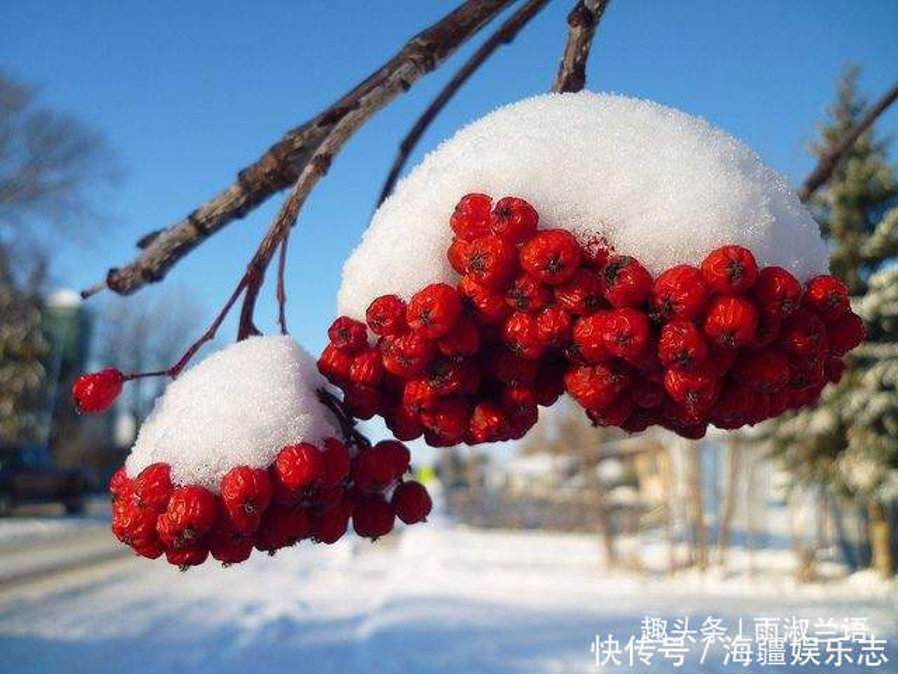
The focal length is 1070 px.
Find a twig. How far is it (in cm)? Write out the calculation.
Pixel: (281, 285)
Edge pixels: (281, 333), (288, 230)
Size in pixels = sqrt((288 - 281)**2 + (333 - 230)**2) = 103 px
True size ~ 2.1 cm
Distance from the camera = focal length * true size / size in pixels = 1070 * 2.1 / 103 = 21.8 cm
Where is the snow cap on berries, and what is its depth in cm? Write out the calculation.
Pixel: (591, 193)
Edge pixels: (376, 214), (785, 180)
Size in pixels = sqrt((785 - 376)**2 + (214 - 180)**2) = 410 px
True size ~ 6.9 cm
Distance from the camera = focal length * true size / size in pixels = 1070 * 6.9 / 410 = 18.0 cm
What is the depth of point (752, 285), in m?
0.17
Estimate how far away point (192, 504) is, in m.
0.18
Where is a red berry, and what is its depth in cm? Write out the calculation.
Pixel: (597, 382)
Edge pixels: (567, 389), (630, 375)
Size in pixels = sqrt((630 - 567)**2 + (389 - 375)**2) = 65 px
True size ~ 1.0 cm
Distance from the camera = focal length * true size / size in pixels = 1070 * 1.0 / 65 = 16.5 cm
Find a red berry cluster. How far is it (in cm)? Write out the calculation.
Pixel: (584, 337)
Edge pixels: (327, 346), (862, 333)
Size in pixels = sqrt((862 - 327)**2 + (346 - 333)**2) = 535 px
True size ~ 8.6 cm
Distance from the camera = focal length * true size / size in pixels = 1070 * 8.6 / 535 = 17.2 cm
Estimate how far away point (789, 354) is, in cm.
17.4
